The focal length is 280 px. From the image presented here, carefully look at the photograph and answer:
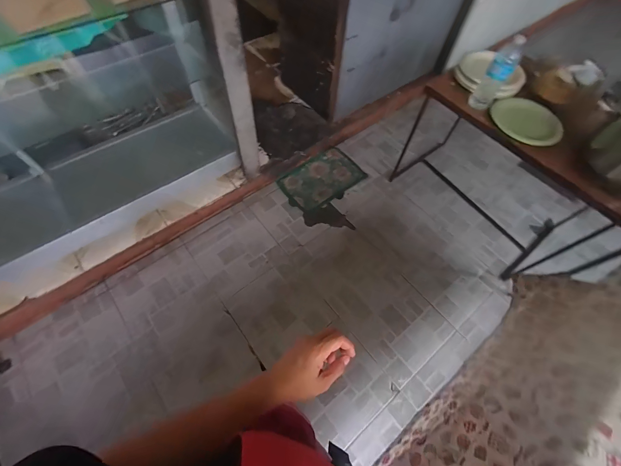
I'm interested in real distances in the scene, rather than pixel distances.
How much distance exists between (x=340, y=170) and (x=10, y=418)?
5.978 feet

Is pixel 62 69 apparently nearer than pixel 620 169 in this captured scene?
No

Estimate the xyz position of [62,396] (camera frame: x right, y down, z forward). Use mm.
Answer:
(-1001, 659, 1128)

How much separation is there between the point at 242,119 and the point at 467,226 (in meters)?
1.283

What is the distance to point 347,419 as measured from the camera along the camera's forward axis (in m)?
1.128

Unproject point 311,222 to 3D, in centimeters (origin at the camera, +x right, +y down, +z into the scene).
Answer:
(0.4, -6.1, 155.9)

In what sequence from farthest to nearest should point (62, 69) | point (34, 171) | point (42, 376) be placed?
point (62, 69), point (34, 171), point (42, 376)

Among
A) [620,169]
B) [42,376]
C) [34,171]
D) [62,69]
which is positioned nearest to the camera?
[620,169]

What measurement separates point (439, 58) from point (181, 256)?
2.113 m

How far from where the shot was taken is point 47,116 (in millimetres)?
1477

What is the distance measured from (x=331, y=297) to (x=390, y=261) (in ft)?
1.224

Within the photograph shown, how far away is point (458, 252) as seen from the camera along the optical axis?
1530 millimetres

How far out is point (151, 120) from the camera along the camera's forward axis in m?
1.519

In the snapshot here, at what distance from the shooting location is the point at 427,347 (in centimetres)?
127.1

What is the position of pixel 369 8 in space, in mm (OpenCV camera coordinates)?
(277, -1054, 1312)

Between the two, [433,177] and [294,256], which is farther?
[433,177]

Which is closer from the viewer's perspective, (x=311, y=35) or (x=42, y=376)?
(x=42, y=376)

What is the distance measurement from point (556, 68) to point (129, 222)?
188.1cm

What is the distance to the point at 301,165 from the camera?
1.700 m

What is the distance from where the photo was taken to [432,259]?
1.463 metres

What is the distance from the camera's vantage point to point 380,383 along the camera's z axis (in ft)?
3.891

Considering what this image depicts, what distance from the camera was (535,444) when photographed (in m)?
0.512

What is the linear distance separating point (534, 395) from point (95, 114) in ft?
7.387
